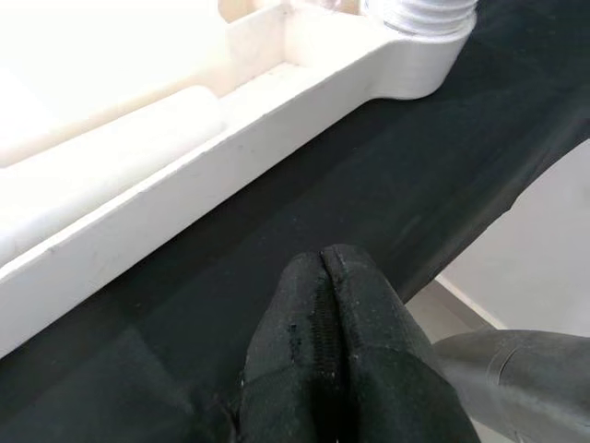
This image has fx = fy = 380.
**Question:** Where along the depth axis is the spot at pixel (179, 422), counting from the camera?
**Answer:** 5 inches

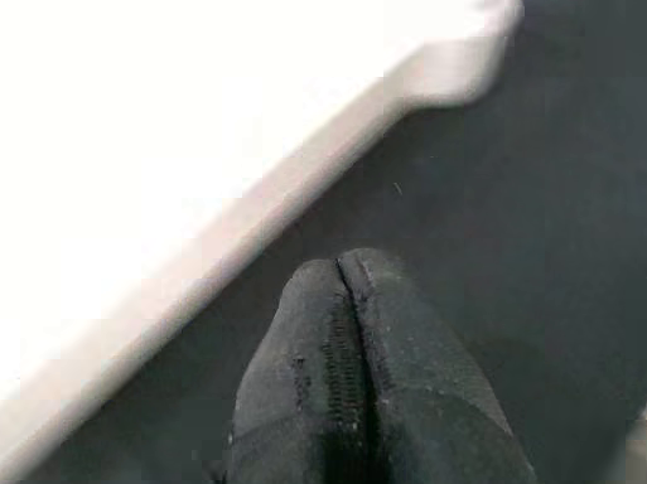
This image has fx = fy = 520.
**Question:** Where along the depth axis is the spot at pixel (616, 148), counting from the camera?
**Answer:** 8 inches

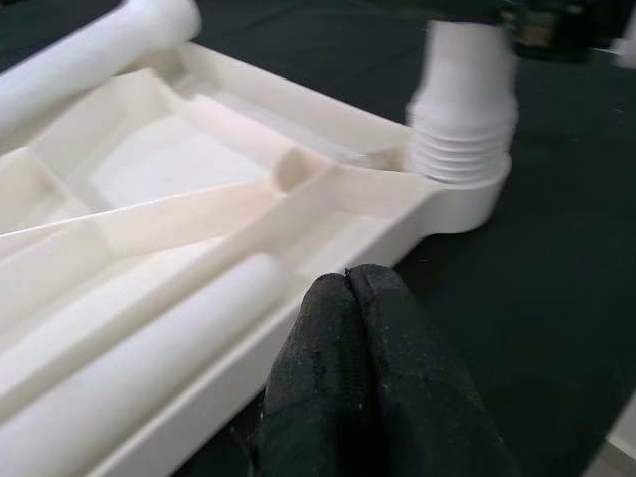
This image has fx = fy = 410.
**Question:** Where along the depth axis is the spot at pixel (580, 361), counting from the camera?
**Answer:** 7 inches

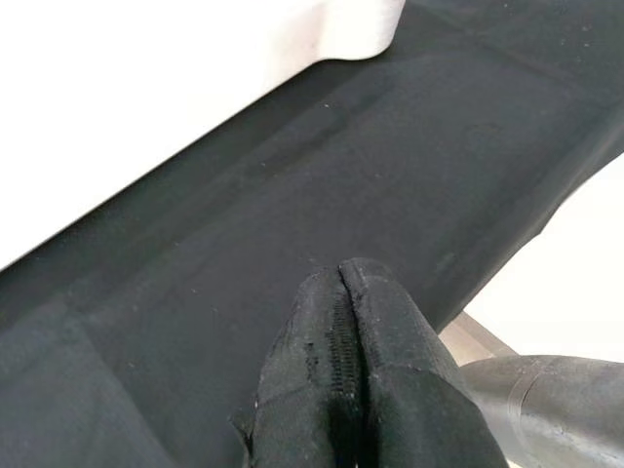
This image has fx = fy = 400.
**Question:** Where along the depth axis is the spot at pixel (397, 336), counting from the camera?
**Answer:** 3 inches

